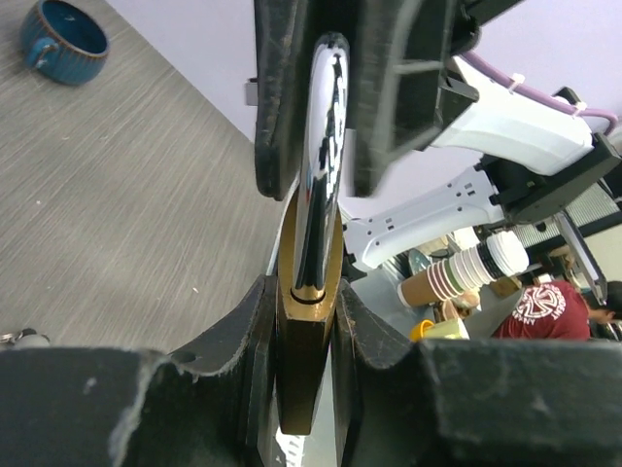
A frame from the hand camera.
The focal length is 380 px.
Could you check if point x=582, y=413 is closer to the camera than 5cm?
Yes

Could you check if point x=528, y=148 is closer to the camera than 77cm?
Yes

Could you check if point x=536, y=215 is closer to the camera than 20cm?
No

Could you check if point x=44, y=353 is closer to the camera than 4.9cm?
Yes

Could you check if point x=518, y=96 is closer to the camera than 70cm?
Yes

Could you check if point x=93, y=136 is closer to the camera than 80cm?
Yes

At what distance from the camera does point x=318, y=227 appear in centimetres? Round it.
Estimated at 9cm.

